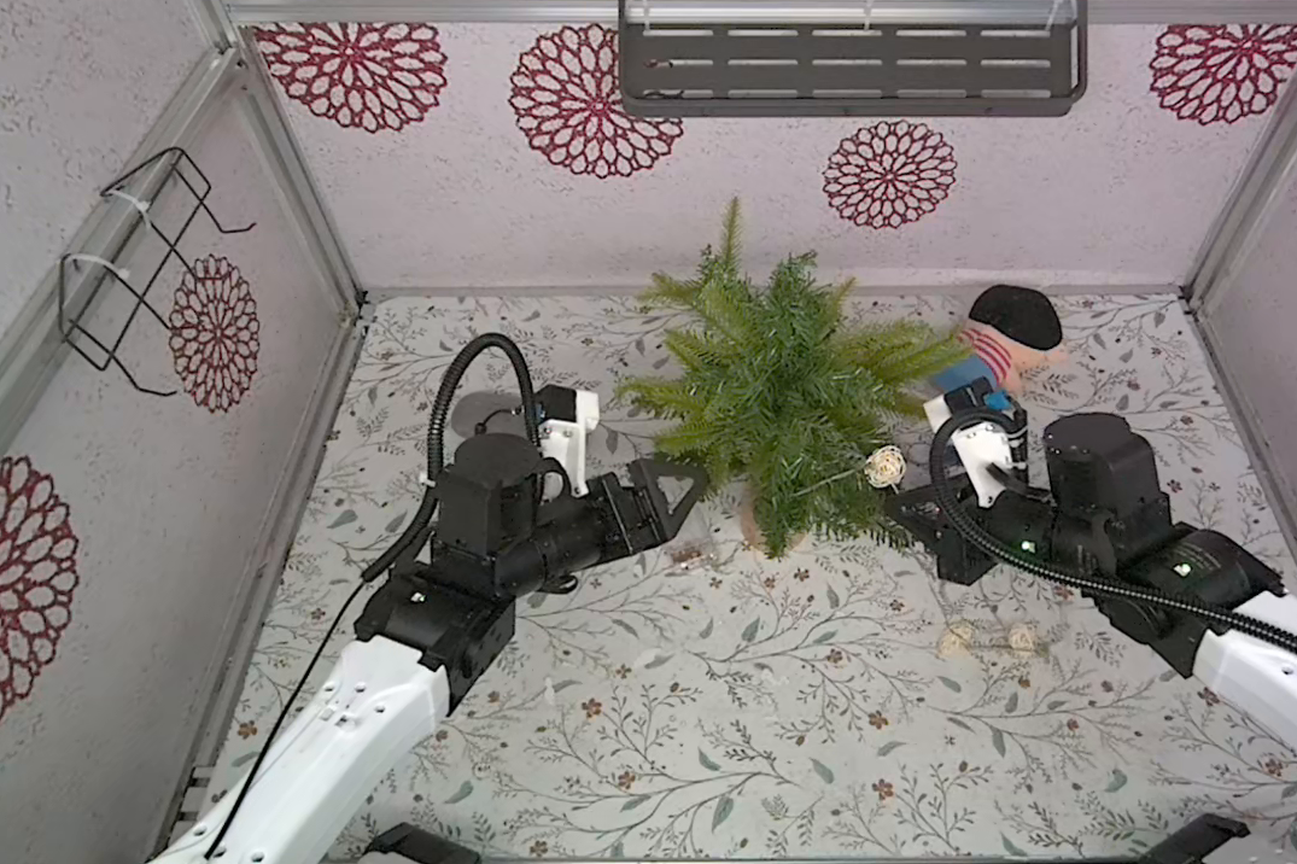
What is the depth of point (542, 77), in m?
1.03
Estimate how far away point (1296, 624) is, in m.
0.52
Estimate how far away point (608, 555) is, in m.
0.70
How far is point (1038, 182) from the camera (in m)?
1.16
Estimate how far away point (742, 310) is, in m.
0.73
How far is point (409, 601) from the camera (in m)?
0.58
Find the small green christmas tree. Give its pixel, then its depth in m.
(782, 393), 0.769 m
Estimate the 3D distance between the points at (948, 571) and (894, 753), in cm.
27.6
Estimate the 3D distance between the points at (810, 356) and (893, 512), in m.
0.15
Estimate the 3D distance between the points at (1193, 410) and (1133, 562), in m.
0.61
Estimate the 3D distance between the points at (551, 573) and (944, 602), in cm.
46.5
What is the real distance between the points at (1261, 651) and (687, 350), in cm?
47.9
